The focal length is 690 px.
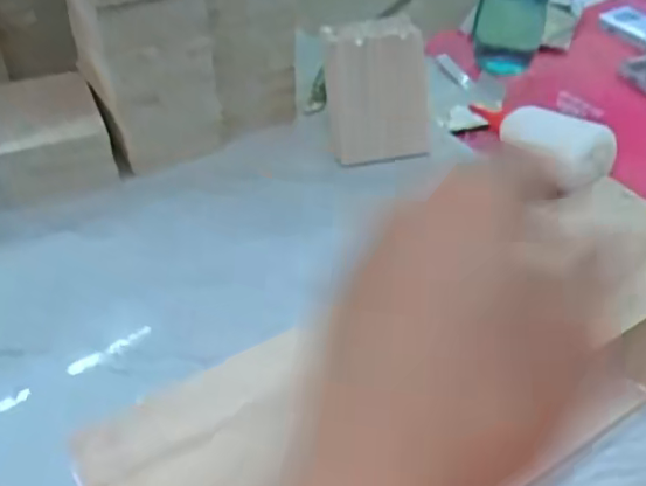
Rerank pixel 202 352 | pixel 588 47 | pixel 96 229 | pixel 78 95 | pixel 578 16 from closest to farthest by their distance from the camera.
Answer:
pixel 202 352 < pixel 96 229 < pixel 78 95 < pixel 588 47 < pixel 578 16

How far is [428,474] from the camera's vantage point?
26.0 cm

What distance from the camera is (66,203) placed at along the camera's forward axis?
570 mm

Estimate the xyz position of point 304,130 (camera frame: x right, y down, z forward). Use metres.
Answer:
(-0.019, -0.112, 0.686)

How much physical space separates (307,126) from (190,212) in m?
0.173

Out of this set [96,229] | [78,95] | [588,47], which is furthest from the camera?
[588,47]

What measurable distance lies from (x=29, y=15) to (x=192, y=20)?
0.201 metres

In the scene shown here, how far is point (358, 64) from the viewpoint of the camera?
648 millimetres

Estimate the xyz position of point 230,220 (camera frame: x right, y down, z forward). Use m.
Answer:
(-0.078, -0.019, 0.583)

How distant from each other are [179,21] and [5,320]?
0.267 metres

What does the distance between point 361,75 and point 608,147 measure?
0.232m

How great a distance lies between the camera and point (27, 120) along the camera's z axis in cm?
57.5

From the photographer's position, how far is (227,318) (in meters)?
0.504

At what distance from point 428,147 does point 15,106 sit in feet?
1.312

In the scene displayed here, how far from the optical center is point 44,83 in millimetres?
606

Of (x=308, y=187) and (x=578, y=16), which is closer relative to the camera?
(x=308, y=187)

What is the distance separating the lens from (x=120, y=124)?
591 millimetres

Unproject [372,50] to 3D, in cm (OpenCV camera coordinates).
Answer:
(4.5, -17.6, 63.5)

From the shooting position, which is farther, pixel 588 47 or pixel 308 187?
pixel 588 47

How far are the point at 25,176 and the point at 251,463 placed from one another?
38.6cm

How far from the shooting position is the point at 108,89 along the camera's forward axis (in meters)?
0.577

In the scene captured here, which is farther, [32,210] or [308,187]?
[308,187]

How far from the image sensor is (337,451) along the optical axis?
0.861 feet
